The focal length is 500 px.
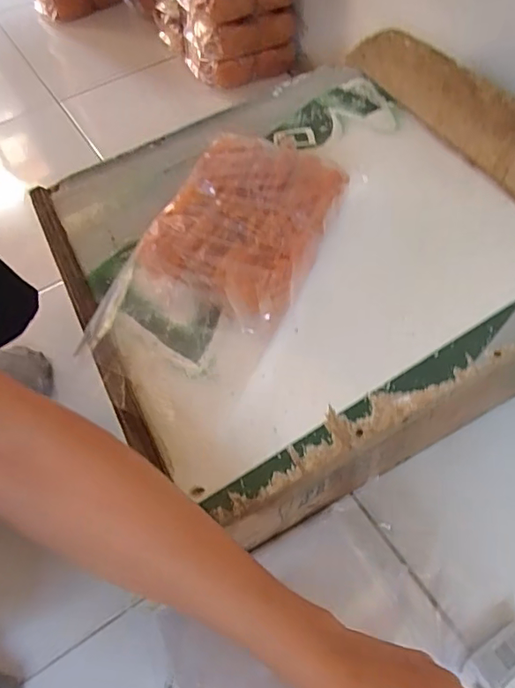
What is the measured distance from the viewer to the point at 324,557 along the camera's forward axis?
1.536ft

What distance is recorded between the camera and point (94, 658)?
45.6 centimetres

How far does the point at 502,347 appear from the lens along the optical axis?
0.386m

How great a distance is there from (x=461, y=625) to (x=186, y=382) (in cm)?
31.6

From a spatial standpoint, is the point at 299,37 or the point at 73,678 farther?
the point at 299,37

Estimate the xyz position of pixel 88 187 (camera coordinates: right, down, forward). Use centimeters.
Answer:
(-18.0, -16.9, 52.3)

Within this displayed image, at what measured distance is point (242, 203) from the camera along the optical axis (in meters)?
0.405

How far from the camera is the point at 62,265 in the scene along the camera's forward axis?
46.6cm

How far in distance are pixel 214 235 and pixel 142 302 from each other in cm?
10.1

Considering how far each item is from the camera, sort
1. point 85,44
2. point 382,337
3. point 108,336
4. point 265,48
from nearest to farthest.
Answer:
point 108,336 < point 382,337 < point 265,48 < point 85,44

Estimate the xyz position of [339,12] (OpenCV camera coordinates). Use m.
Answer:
(0.139, -0.564, 0.815)

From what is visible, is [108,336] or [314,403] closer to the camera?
[314,403]

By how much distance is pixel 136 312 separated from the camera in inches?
17.34

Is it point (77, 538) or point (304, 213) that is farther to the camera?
point (304, 213)

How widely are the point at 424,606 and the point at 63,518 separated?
1.120 ft

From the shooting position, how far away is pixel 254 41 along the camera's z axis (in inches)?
32.55

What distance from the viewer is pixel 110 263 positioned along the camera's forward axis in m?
0.463

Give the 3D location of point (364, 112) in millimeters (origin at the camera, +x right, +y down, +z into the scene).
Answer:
(117, -256, 535)

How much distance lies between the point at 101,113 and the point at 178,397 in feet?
3.166

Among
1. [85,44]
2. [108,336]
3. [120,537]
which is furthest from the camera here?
[85,44]

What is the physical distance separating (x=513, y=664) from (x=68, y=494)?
394 mm

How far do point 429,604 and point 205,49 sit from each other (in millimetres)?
847

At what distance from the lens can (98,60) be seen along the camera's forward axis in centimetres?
104.2
